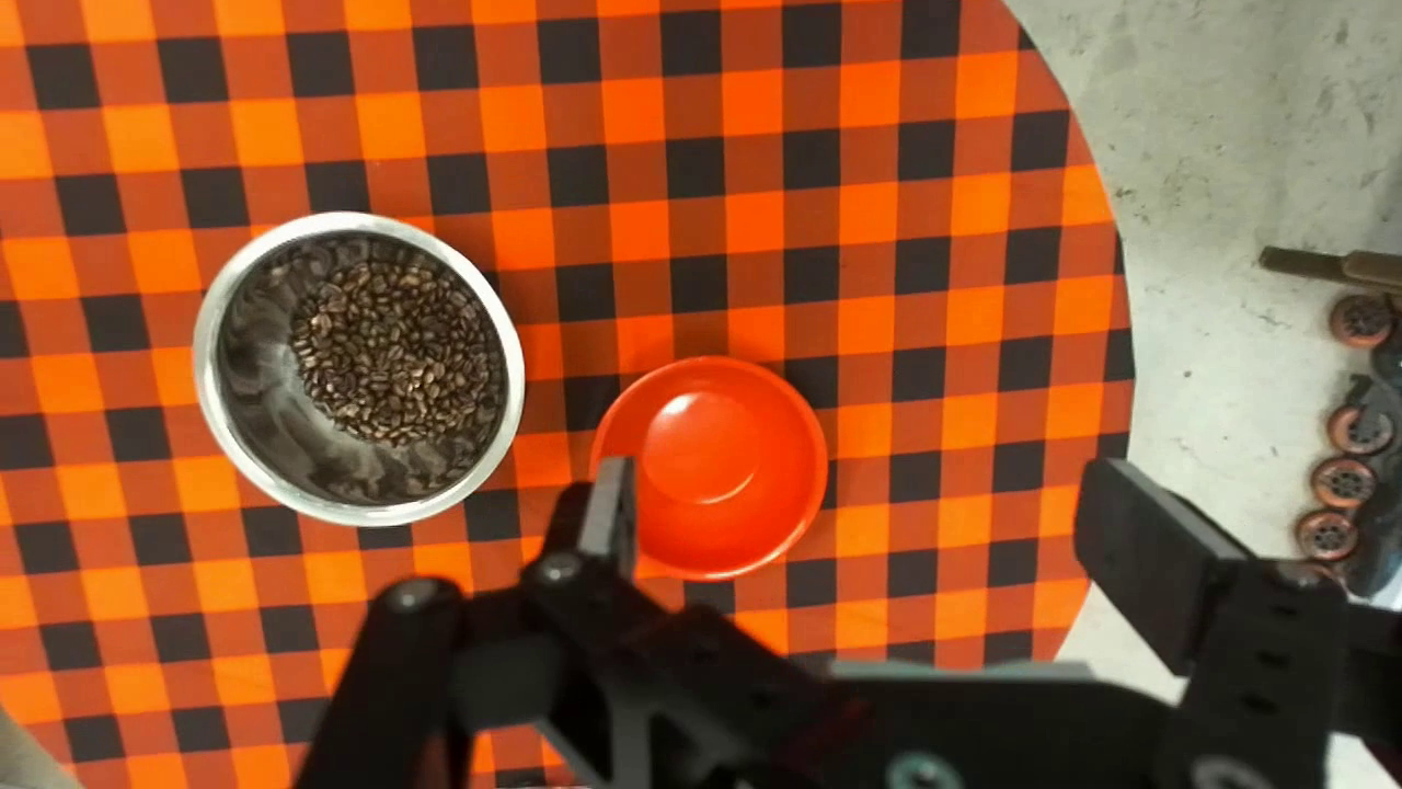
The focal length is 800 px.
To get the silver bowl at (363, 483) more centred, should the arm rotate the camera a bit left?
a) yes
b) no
a)
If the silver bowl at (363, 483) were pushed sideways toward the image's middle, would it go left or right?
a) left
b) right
b)
